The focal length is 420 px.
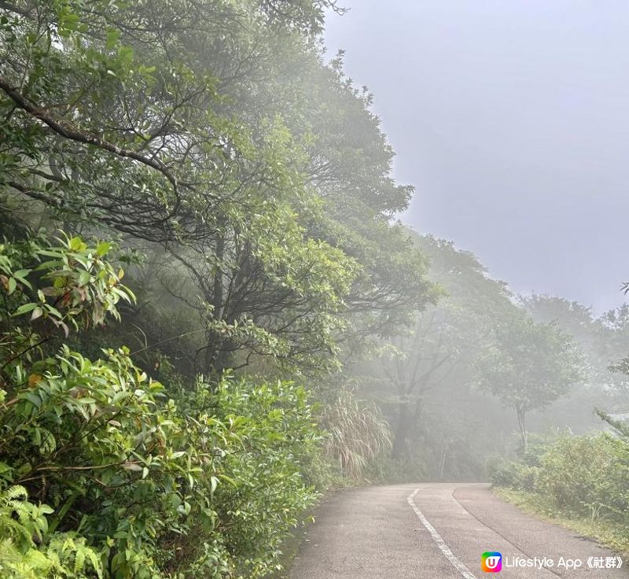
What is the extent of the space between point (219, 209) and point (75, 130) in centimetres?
261

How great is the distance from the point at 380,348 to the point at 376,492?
6.73 metres

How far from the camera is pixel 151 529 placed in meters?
2.97

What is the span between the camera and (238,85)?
10523mm

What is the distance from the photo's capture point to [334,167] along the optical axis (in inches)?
688

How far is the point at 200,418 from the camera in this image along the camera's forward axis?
3.32 metres

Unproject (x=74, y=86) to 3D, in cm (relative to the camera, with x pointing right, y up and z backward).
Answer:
(-351, 297, -608)

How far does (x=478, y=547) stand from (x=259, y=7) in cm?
1176

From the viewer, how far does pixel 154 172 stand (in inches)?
241

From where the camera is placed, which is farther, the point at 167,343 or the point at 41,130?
the point at 167,343

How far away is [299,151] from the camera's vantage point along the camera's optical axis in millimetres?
9508

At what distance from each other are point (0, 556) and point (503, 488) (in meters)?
18.6

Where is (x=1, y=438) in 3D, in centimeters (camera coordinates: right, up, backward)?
(-183, -87, -244)

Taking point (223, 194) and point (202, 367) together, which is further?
point (202, 367)

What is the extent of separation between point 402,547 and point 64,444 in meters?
5.78

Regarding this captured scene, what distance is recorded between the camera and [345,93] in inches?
753

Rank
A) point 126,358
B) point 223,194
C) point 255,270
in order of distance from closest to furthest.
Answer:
1. point 126,358
2. point 223,194
3. point 255,270

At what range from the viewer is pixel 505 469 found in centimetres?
1812

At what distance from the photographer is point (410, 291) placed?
57.6ft

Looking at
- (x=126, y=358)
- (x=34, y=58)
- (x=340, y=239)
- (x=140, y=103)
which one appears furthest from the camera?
(x=340, y=239)

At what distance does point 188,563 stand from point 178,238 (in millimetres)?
4225

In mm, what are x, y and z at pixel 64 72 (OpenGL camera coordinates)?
(-2636, 2287, -4398)

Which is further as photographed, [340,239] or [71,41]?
[340,239]
